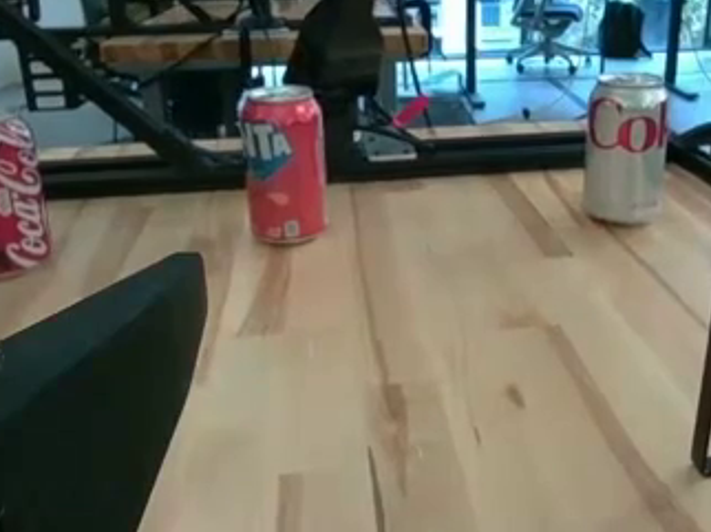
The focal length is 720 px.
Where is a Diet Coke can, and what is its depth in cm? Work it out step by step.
Location: (623, 175)
Endpoints: (621, 221), (630, 76)
Span in pixels = √((630 - 621)² + (221 - 76)²) = 145 px
Actual span ≈ 12.1 cm
Distance = focal length × actual span / span in pixels = 720 × 12.1 / 145 = 60.1 cm
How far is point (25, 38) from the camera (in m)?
0.659
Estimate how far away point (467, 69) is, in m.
3.571
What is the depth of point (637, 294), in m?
0.505
